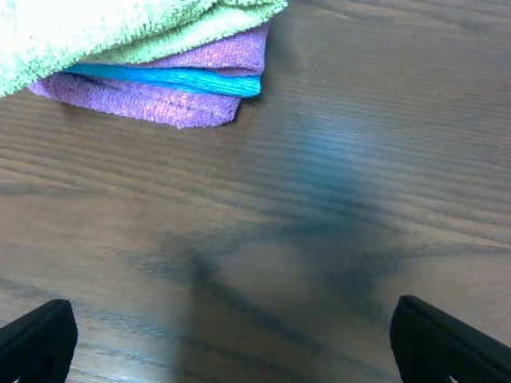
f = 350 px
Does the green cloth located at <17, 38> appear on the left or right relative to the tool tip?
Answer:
I'm going with left.
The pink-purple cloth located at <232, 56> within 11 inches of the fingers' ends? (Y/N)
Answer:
Y
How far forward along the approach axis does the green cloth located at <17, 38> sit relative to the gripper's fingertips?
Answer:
Around 4.2 inches forward.
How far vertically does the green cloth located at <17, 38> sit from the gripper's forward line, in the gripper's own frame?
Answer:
Roughly 2.6 inches up.
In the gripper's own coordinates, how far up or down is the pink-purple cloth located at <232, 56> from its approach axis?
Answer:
Go 2.2 inches up.
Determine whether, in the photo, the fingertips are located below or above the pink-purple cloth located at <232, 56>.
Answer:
In the photo, the fingertips are below the pink-purple cloth located at <232, 56>.
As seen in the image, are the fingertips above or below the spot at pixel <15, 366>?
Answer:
In the image, the fingertips are above the spot at pixel <15, 366>.
